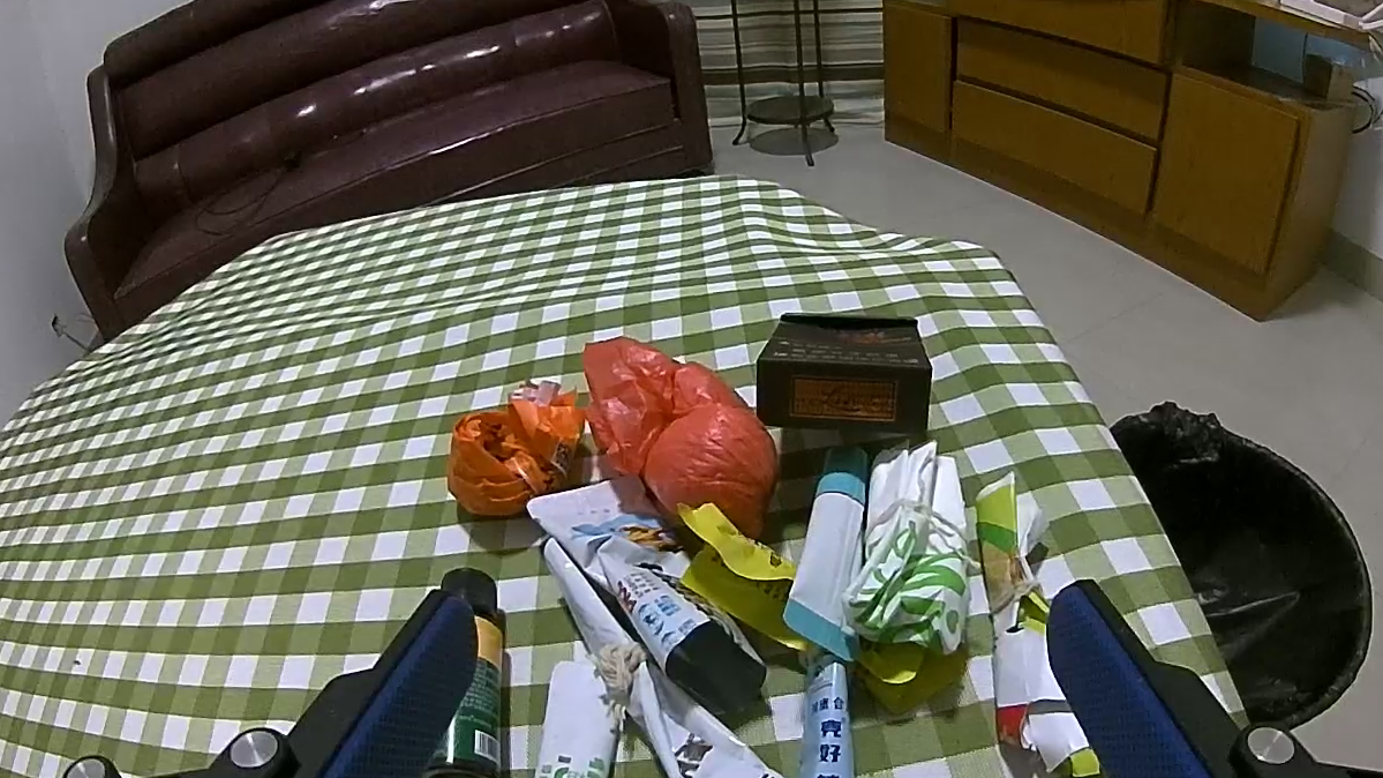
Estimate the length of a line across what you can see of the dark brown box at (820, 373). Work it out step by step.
Actual size ≈ 5.0 cm
Edge pixels: (757, 371), (930, 377)
Size in the image = √((930 - 757)² + (377 - 371)²) = 173 px
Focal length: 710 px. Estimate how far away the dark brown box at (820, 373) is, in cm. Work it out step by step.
Distance from the camera = focal length · actual size / size in the image = 710 · 5.0 / 173 = 20.5 cm
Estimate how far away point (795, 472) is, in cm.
23.7
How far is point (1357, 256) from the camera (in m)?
1.26
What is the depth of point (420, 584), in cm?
21.3
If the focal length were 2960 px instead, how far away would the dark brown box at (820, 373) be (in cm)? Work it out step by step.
Distance from the camera = focal length · actual size / size in the image = 2960 · 5.0 / 173 = 85.5 cm
